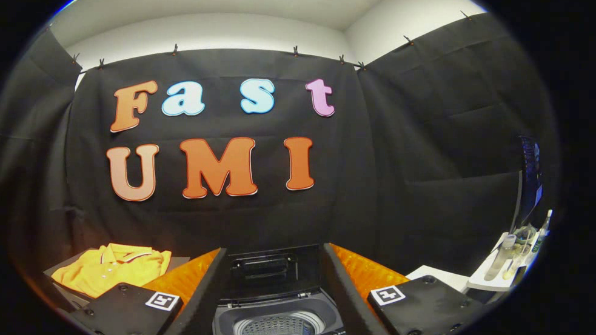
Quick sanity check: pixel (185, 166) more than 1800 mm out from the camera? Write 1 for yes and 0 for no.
0

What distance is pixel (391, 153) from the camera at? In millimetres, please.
The depth is 1138 mm.

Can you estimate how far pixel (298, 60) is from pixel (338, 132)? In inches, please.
Best guess: 25.9 in.

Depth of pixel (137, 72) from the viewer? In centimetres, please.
The camera is 74.2 cm from pixel (137, 72).

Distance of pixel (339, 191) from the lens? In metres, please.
That's 1.144 m.

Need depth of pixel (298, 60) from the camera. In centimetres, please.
About 117.9 cm.

